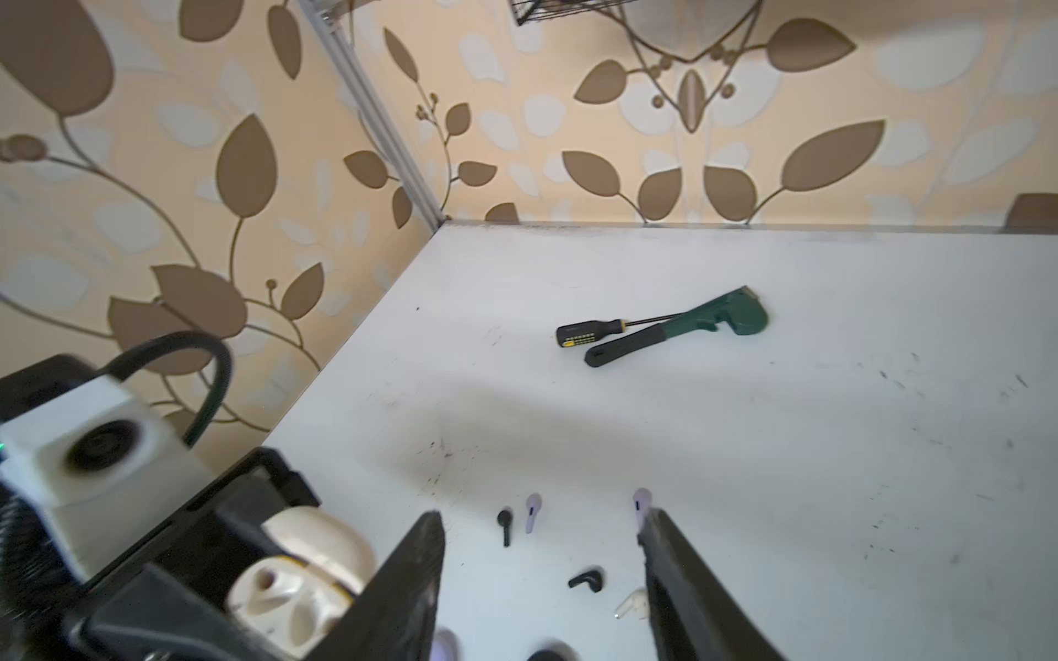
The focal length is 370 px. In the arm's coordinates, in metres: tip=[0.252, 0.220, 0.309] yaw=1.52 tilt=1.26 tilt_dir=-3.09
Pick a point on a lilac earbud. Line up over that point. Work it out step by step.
Lilac earbud: at (534, 501)
Going straight down, the gripper lands at: (650, 652)
Error right in the picture ~ -0.096 m
Error up in the picture ~ 0.120 m
Picture right, in the arm's axes = (cos(yaw), sin(yaw)) = (cos(1.52), sin(1.52)) = (0.051, 0.999)
Picture up, in the arm's axes = (-sin(yaw), cos(yaw)) = (-0.999, 0.051)
Move = error right * picture right + error up * picture up = -0.096 * (0.051, 0.999) + 0.120 * (-0.999, 0.051) = (-0.125, -0.090) m
Target = tip + move = (0.252, 0.220) + (-0.125, -0.090) = (0.127, 0.130) m
Distance to move = sqrt((-0.125)**2 + (-0.090)**2) = 0.154 m
Lined up already (within 0.02 m)? 0.154 >= 0.02, so no
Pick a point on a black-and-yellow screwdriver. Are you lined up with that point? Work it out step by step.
Black-and-yellow screwdriver: at (589, 331)
Going straight down, the gripper lands at: (650, 652)
Error right in the picture ~ -0.012 m
Error up in the picture ~ 0.309 m
Picture right, in the arm's axes = (cos(yaw), sin(yaw)) = (cos(1.52), sin(1.52)) = (0.051, 0.999)
Picture up, in the arm's axes = (-sin(yaw), cos(yaw)) = (-0.999, 0.051)
Move = error right * picture right + error up * picture up = -0.012 * (0.051, 0.999) + 0.309 * (-0.999, 0.051) = (-0.309, 0.004) m
Target = tip + move = (0.252, 0.220) + (-0.309, 0.004) = (-0.057, 0.224) m
Distance to move = sqrt((-0.309)**2 + 0.004**2) = 0.309 m
Lined up (within 0.02 m)? 0.309 >= 0.02, so no
